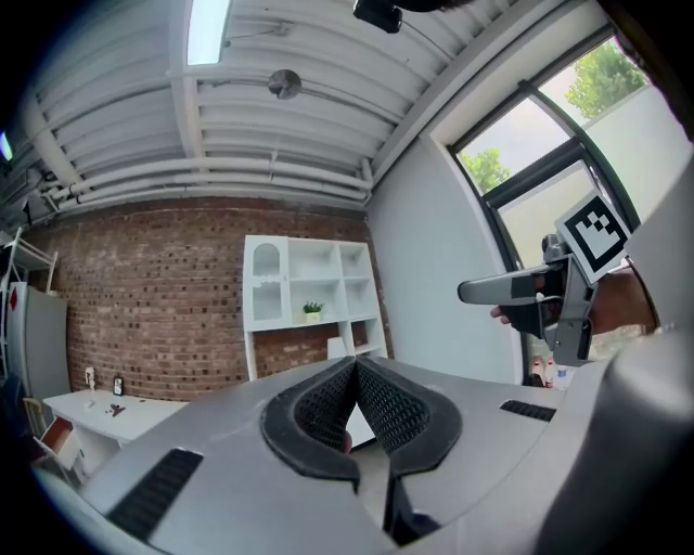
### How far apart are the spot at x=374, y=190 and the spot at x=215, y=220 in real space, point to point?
1.77 meters

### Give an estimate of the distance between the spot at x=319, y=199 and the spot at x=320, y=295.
1.08 meters

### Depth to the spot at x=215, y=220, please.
1.22 meters

